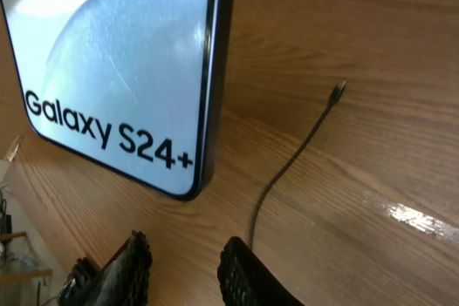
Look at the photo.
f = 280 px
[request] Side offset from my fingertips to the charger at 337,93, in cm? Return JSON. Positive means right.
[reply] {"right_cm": 18.4}
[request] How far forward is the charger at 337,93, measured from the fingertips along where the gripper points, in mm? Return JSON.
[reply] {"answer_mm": 286}
